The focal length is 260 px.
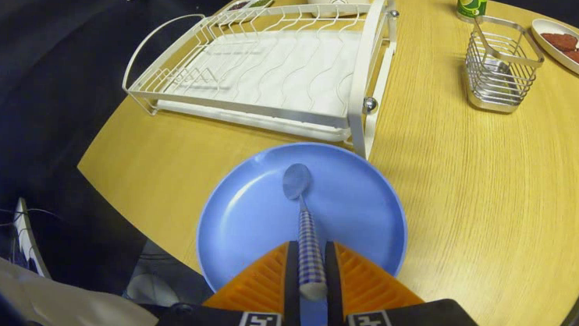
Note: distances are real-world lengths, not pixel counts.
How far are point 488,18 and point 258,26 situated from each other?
0.471 m

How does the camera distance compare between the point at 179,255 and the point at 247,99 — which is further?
the point at 247,99

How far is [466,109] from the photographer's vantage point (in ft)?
0.815

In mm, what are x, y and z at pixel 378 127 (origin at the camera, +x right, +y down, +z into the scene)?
(103, -46, 280)

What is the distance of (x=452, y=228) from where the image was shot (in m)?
0.191

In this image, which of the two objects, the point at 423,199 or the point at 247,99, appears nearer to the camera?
the point at 423,199

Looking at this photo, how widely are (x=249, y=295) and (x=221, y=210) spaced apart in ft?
0.560

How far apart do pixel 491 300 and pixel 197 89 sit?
52.3 centimetres

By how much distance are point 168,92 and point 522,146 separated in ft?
1.878

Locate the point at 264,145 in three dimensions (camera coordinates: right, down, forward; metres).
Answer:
(-0.030, -0.024, 0.307)

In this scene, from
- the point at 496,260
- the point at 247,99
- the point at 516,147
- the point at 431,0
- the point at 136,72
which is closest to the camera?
the point at 496,260

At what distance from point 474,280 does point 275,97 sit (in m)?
0.339

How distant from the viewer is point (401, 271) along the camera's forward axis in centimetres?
19.0

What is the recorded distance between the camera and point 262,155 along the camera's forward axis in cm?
25.6

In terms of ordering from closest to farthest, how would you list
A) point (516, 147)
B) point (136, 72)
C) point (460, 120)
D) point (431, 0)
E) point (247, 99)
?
point (516, 147) < point (460, 120) < point (247, 99) < point (431, 0) < point (136, 72)

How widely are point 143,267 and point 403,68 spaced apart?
1.423 metres

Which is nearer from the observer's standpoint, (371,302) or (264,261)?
(371,302)

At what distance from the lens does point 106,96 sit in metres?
0.752

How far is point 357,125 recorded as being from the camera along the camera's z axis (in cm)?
19.8

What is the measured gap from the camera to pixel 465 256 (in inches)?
6.76

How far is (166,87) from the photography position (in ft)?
1.478

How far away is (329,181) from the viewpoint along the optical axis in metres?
0.242

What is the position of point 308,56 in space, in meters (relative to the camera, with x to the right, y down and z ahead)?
(0.027, -0.191, 0.369)
